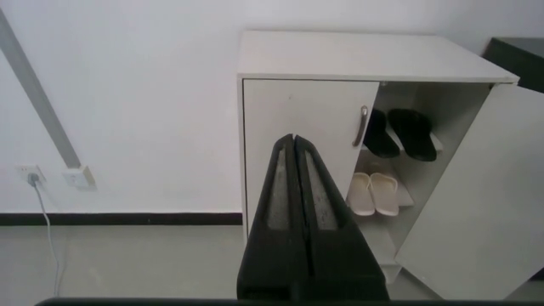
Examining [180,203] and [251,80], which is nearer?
[251,80]

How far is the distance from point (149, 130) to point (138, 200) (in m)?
0.30

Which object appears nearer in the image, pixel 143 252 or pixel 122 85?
pixel 122 85

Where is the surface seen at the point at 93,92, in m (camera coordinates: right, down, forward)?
(-0.449, -0.163, 0.695)

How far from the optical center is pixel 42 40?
0.62m

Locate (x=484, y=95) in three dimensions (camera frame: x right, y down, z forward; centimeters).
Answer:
(38.8, -11.2, 50.0)

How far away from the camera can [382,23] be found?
2.067ft

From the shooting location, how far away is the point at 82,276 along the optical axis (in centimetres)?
88.8

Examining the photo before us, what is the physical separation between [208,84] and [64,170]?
0.53m

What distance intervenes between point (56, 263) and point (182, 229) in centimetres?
40.9

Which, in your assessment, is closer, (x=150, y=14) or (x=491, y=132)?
(x=491, y=132)

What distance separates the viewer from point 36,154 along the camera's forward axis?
81.0 centimetres

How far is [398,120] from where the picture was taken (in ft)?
2.25

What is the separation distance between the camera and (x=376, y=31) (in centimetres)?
63.9

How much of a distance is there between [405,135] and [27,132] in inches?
38.97

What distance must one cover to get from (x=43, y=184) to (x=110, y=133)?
1.103 ft

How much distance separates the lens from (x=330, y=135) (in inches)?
19.72

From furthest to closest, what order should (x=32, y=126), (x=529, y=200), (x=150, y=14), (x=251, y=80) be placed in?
(x=32, y=126) > (x=150, y=14) > (x=529, y=200) > (x=251, y=80)

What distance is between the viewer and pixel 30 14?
1.916ft

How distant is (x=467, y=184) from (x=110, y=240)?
3.533ft

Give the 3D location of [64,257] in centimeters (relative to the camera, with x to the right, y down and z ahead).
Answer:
(-69.8, 33.7, 92.9)

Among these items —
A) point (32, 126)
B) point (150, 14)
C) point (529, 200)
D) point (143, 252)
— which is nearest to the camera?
point (529, 200)

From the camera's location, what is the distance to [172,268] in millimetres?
917
